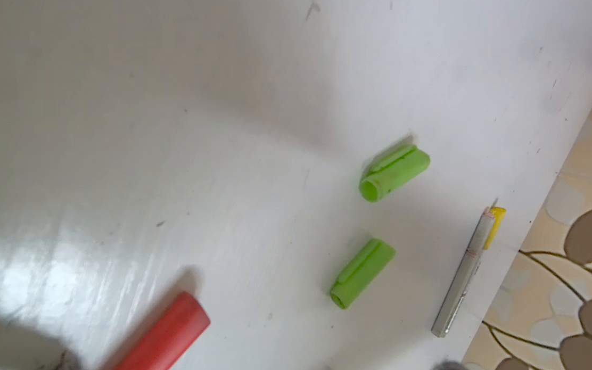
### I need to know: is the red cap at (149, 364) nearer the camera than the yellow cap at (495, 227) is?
yes

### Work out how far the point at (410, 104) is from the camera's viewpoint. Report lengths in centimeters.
16.7

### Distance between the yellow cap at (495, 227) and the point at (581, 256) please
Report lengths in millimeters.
390

